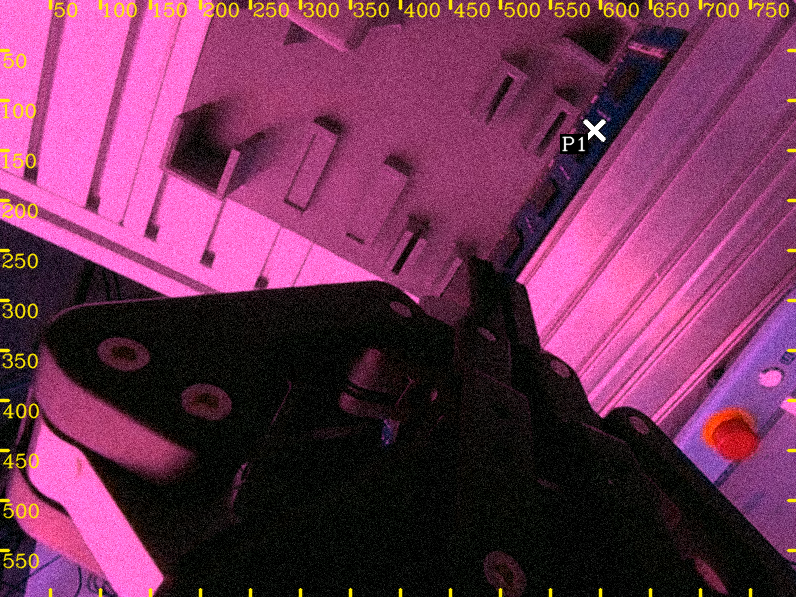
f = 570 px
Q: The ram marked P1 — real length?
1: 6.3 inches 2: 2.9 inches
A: 2
